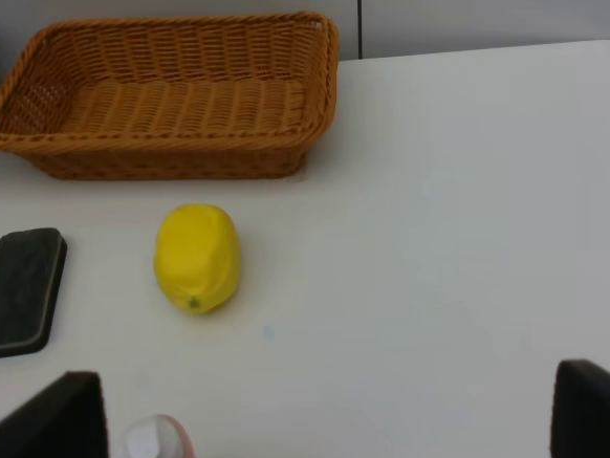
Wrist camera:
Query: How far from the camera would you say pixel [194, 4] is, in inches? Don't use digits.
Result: twenty-five inches
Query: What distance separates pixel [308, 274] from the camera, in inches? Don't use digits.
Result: eighteen inches
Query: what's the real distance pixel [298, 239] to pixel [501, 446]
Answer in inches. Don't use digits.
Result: eight inches
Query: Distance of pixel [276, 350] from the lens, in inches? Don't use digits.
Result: seventeen inches
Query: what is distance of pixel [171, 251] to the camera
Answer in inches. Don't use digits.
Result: seventeen inches
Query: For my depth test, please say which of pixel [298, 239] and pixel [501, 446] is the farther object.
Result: pixel [298, 239]
